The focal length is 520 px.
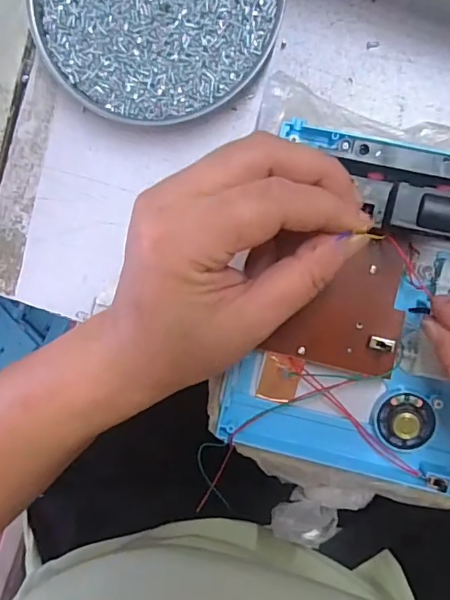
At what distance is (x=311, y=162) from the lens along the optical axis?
7.83 inches

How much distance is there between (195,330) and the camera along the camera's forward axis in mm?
200

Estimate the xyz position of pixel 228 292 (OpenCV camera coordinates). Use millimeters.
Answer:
(1, -3, 204)

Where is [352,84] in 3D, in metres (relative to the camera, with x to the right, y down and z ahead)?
(0.071, -0.120, 0.281)

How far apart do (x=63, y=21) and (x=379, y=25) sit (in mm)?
174

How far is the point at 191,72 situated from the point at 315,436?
20.7 centimetres

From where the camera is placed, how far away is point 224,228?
18.2 cm

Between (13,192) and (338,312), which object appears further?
(13,192)

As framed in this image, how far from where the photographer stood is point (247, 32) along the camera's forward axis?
273 millimetres

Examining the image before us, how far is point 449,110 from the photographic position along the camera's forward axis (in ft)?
0.907

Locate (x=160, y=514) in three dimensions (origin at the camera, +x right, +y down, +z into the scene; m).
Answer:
(-0.043, 0.147, 0.363)

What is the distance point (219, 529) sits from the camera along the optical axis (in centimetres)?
34.4

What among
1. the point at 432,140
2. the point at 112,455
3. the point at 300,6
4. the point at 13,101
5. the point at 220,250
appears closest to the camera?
the point at 220,250

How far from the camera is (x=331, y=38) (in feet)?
0.917

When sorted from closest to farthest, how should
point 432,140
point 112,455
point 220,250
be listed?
1. point 220,250
2. point 432,140
3. point 112,455

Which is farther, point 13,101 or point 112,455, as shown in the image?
point 112,455

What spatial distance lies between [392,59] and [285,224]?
0.154 metres

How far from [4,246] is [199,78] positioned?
156 mm

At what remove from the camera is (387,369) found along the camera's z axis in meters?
0.255

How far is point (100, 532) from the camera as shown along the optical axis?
1.212 ft

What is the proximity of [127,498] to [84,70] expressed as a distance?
0.923 ft

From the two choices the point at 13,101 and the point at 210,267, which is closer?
the point at 210,267

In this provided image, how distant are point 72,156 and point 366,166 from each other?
17.4 cm
